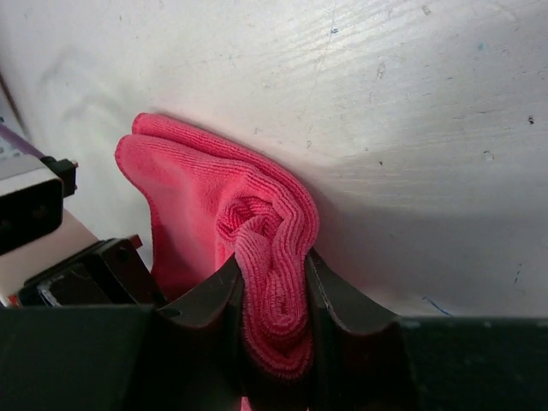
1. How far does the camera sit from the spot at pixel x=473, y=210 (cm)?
10.9
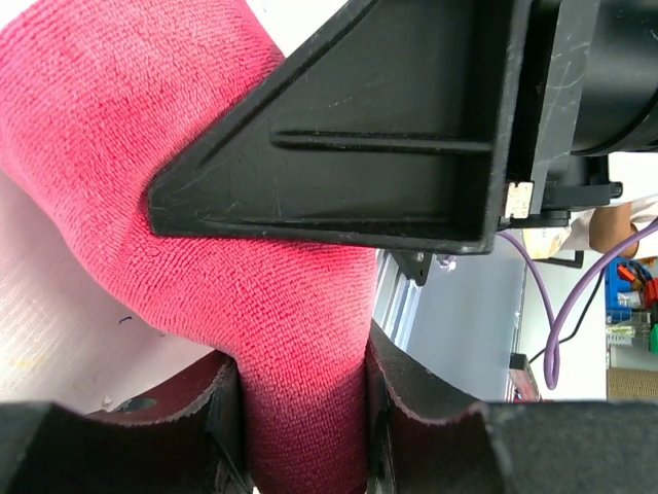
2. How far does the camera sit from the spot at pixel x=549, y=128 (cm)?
9.6
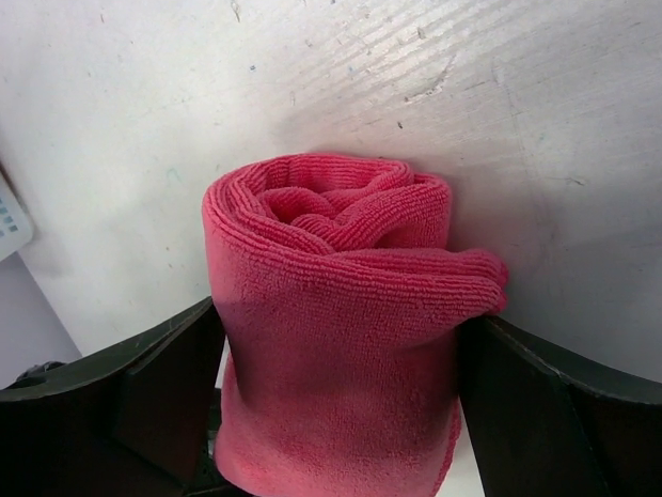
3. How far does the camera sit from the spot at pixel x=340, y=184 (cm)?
13.7
